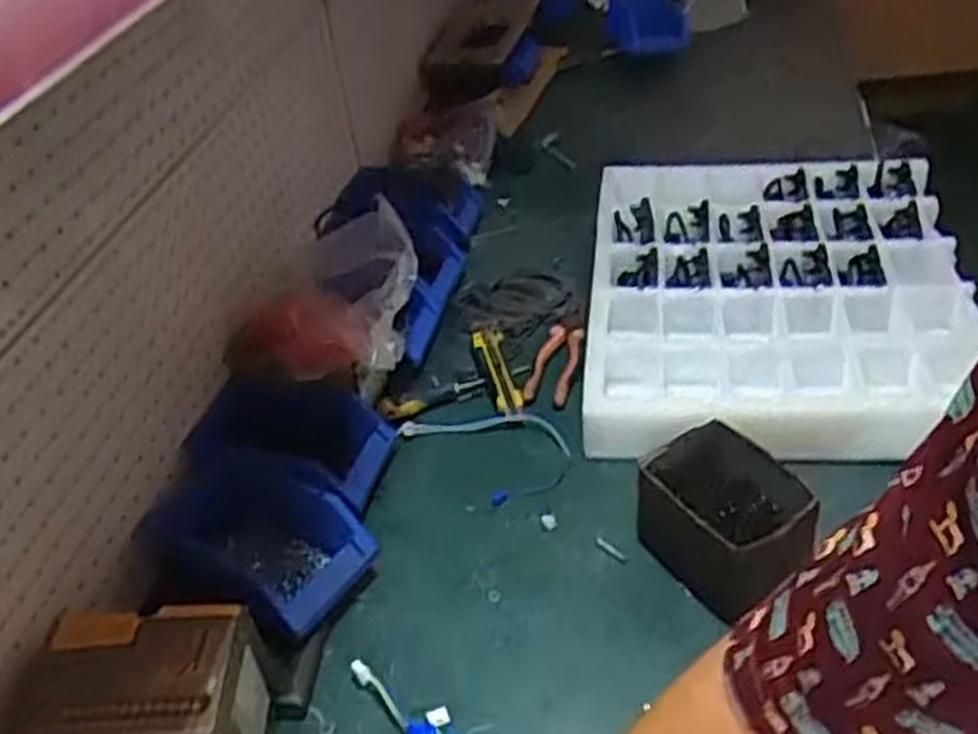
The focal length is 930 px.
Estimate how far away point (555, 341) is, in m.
1.111
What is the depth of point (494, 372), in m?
1.073
